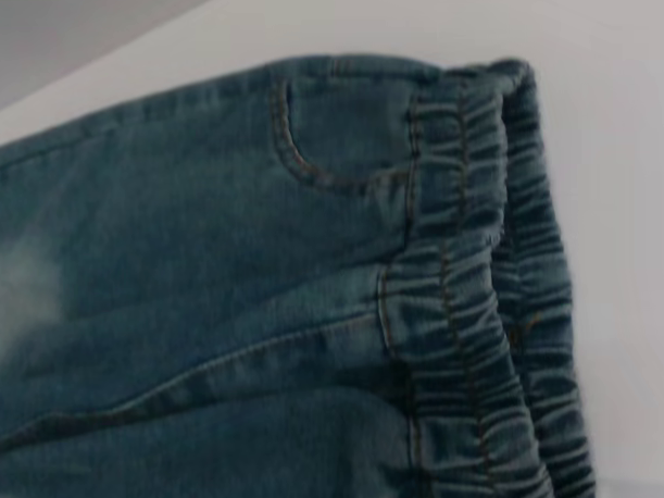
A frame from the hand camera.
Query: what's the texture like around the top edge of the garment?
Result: ruched, with lots of small gathers
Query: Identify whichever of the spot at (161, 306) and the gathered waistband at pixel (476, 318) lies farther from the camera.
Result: The spot at (161, 306).
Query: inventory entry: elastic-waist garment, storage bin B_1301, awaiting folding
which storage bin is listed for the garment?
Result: bin B_1301
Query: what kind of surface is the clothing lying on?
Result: it's lying on a plain, smooth, whitish surface.
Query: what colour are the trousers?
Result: they're a dark, slightly faded blue.
